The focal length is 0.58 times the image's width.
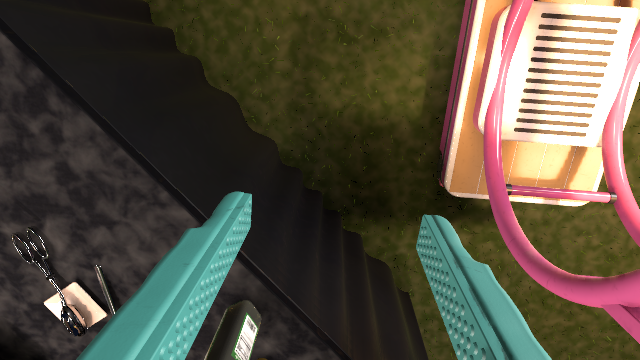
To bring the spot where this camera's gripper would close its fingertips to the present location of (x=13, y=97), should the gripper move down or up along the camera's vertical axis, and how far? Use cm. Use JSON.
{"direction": "up", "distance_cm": 15.9}

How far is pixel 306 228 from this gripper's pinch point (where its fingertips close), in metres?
0.991

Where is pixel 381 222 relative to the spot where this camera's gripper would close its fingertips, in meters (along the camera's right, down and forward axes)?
(0.240, 0.152, 1.354)

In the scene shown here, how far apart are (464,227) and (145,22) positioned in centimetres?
137.5

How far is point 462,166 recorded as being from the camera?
123.4cm

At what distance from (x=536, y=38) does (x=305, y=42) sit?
27.74 inches

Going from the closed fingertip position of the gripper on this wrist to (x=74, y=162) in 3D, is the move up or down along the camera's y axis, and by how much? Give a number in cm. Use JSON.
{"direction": "up", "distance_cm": 5.0}

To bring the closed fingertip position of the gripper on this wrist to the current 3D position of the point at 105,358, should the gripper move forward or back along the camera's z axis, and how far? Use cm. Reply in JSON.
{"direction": "back", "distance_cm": 9.2}

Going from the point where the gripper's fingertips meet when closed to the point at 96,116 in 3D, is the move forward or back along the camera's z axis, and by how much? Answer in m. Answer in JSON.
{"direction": "forward", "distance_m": 0.500}

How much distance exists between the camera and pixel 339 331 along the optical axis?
2.846 ft

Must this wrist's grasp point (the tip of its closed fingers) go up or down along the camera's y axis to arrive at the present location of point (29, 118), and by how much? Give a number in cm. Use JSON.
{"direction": "up", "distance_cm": 12.5}

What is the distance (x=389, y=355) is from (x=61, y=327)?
79.5 centimetres

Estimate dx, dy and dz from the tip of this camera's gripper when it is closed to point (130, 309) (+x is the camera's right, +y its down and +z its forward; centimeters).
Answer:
(-5.1, 1.2, -7.8)

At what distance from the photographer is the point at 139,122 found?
773 mm

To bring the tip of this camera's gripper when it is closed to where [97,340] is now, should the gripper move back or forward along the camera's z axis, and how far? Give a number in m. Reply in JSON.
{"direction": "back", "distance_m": 0.088}

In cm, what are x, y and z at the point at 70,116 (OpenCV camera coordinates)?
(-43.1, -11.0, 65.5)

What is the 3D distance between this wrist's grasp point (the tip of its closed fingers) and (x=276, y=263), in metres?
0.703

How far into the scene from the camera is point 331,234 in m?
1.299

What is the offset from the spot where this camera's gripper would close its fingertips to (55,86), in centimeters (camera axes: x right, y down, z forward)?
(-45.3, -17.6, 47.2)

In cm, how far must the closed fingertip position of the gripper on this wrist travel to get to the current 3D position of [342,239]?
125.3
